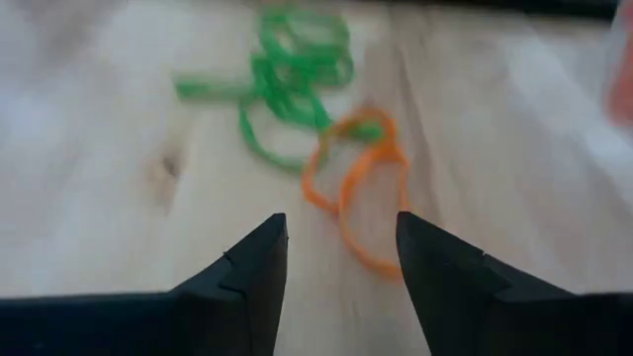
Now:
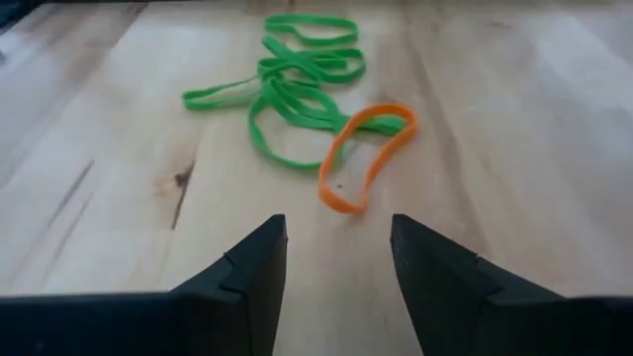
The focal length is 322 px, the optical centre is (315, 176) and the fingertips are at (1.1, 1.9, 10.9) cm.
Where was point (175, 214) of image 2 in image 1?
[168, 203]
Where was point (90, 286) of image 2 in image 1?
[82, 273]
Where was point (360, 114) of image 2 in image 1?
[346, 120]
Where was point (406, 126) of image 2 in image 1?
[387, 134]
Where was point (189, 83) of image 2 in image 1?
[183, 69]
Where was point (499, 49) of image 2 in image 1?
[479, 68]
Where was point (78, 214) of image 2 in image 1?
[63, 194]
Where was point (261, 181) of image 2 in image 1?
[250, 176]
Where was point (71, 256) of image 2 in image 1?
[60, 238]
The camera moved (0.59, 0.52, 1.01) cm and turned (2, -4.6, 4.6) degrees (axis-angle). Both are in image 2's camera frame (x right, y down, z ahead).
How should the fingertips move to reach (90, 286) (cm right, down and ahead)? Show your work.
In image 1: (82, 273)
Lens distortion: small
With the camera's turn undone = (82, 273) rotated by (-2, 4.6, -4.6) degrees = (125, 297)
Disparity in x = 125 - 90 = 35 px
Pixels from centre = 125 - 315 = -190 px
Depth = (focal length * move right - pixels from centre * move ahead) / disparity = (322 * 0.59 - (-190) * 1.01) / 35 = (189.98 - (-191.9)) / 35 = 381.88 / 35 = 10.9 cm
Right of the camera = (x - centre x) * depth / focal length = (90 - 315) * 10.9 / 322 = -7.6 cm
Down from the camera = (y - centre y) * depth / focal length = (286 - 176) * 10.9 / 322 = 3.7 cm
From the fingertips = (right, down, depth) - fingertips = (-7.6, 3.7, 10.9) - (1.1, 1.9, 10.9) = (-8.7, 1.8, 0.0) cm
Would closing now pinch that exact spot? no
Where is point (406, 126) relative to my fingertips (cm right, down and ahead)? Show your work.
In image 1: (387, 134)
Lens distortion: small
With the camera's turn undone = (387, 134) rotated by (-2, 4.6, -4.6) degrees = (411, 138)
Disparity in y = 138 - 126 = 12 px
Pixels from centre = 138 - 176 = -38 px
Depth = (focal length * move down - pixels from centre * move ahead) / disparity = (322 * 0.52 - (-38) * 1.01) / 12 = (167.44 - (-38.38)) / 12 = 205.82 / 12 = 17.2 cm
Right of the camera = (x - centre x) * depth / focal length = (406 - 315) * 17.2 / 322 = 4.9 cm
Down from the camera = (y - centre y) * depth / focal length = (126 - 176) * 17.2 / 322 = -2.7 cm
From the fingertips = (right, down, depth) - fingertips = (4.9, -2.7, 17.2) - (1.1, 1.9, 10.9) = (3.8, -4.6, 6.3) cm
Would closing now pinch that exact spot? no
